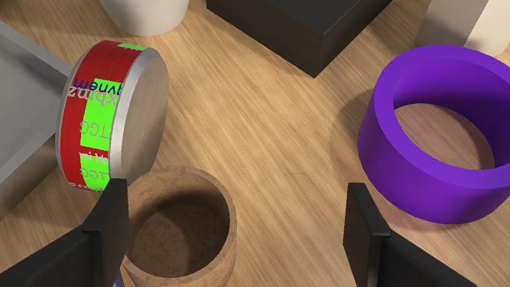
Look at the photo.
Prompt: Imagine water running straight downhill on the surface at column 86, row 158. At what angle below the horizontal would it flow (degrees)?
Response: 61°

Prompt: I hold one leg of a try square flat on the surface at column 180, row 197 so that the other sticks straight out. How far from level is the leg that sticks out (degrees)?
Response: 1°

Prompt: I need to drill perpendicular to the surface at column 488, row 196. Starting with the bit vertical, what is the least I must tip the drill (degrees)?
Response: 90°

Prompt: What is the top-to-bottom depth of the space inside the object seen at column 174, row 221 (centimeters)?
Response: 4.2 centimeters

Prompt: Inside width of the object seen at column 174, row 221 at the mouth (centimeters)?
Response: 5.5 centimeters

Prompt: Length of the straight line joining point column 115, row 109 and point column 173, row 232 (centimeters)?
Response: 8.5 centimeters

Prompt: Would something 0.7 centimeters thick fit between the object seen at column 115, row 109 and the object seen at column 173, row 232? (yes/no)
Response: no

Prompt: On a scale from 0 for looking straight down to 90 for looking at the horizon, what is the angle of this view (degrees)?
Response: 30°

